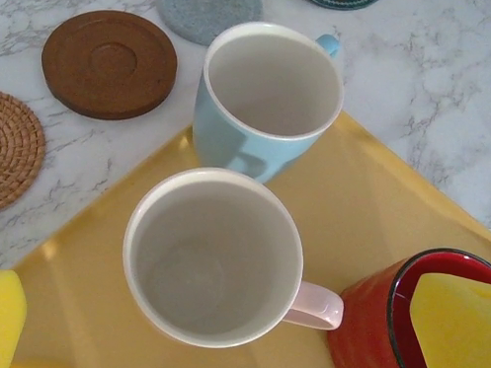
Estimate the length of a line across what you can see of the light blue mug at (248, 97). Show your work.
Real size ≈ 7.6 cm
Opposite edges: (200, 83), (332, 122)
Apparent size = √((332 - 200)² + (122 - 83)²) = 138 px
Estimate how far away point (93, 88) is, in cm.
30.8
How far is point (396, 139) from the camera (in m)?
0.353
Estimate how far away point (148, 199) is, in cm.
17.8
